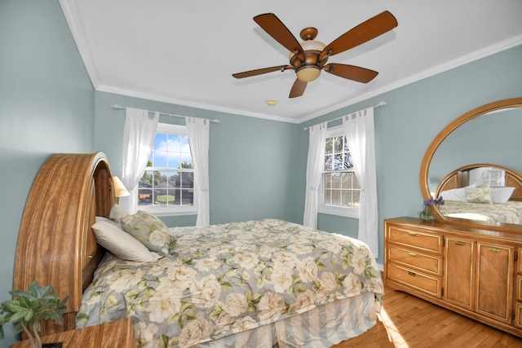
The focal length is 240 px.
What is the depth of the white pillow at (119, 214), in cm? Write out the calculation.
Edges: (114, 203), (128, 215)
Real span: about 15.1 cm
Span in pixels = sqrt((128 - 114)^2 + (215 - 203)^2) = 18 px
Depth = focal length * real span / span in pixels = 240 * 15.1 / 18 = 201.3 cm
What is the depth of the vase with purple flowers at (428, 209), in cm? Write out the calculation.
Edges: (440, 196), (425, 220)
Real span: about 34.8 cm
Span in pixels = sqrt((440 - 425)^2 + (220 - 196)^2) = 28 px
Depth = focal length * real span / span in pixels = 240 * 34.8 / 28 = 298.3 cm
